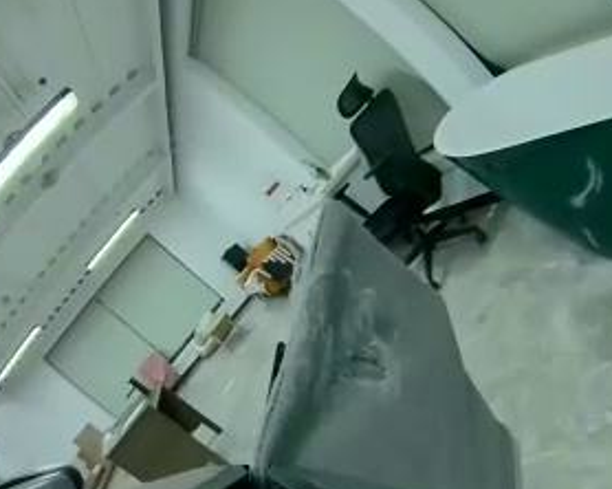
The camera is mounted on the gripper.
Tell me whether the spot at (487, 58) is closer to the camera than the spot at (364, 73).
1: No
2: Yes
2
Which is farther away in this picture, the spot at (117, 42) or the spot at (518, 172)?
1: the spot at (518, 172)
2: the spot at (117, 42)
2
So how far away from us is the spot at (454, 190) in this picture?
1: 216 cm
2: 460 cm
1
